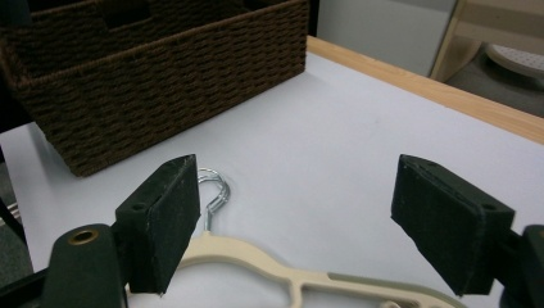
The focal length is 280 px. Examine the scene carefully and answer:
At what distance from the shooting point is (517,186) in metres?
0.284

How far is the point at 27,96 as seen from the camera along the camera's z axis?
257mm

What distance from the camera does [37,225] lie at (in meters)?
0.287

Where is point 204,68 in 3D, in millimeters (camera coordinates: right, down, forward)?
(-84, -107, 351)

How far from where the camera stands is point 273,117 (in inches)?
15.59

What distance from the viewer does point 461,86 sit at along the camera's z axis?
150.1cm

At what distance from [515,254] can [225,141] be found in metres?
0.326

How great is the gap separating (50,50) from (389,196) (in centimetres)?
55.1

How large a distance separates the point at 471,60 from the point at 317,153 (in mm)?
1861

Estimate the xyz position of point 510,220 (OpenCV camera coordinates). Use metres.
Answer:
(0.055, 0.015, 0.064)

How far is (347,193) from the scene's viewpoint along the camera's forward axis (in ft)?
0.960

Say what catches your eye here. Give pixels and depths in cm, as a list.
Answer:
- brown wicker basket [159, 71]: 31.7 cm
- metal hooks [225, 191]: 30.3 cm

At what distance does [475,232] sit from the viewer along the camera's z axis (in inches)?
2.60

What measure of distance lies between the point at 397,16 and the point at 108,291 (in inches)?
63.01

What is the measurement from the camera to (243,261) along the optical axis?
24.0 cm

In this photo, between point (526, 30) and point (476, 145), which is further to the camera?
point (526, 30)

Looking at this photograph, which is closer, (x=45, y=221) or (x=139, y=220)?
(x=139, y=220)

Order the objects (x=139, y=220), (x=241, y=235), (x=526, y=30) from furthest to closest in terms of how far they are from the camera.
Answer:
(x=526, y=30), (x=241, y=235), (x=139, y=220)
